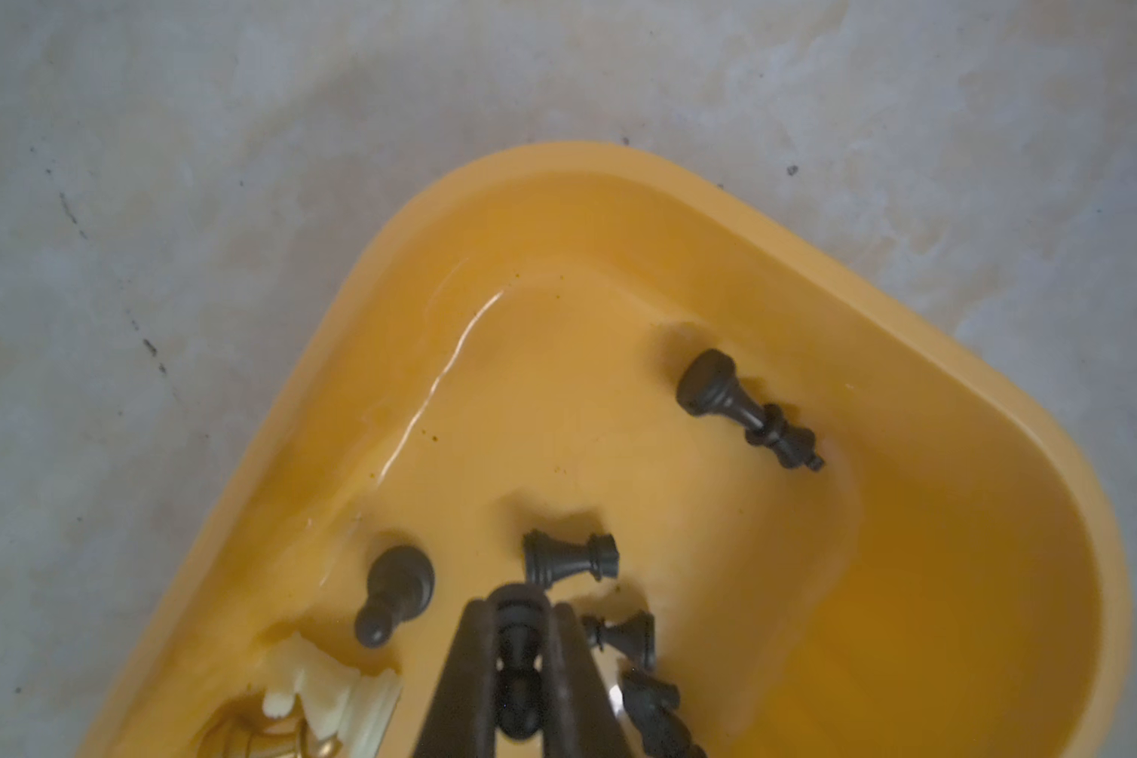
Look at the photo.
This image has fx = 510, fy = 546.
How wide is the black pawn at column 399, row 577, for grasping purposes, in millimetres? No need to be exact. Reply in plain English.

Measured across, the black pawn at column 399, row 577 comes to 19 mm.

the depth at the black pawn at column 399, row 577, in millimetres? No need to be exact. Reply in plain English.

Along the camera's viewing axis, the black pawn at column 399, row 577 is 150 mm out.

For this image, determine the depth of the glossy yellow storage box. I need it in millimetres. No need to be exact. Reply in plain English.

Relative to the camera, the glossy yellow storage box sits at a depth of 134 mm.

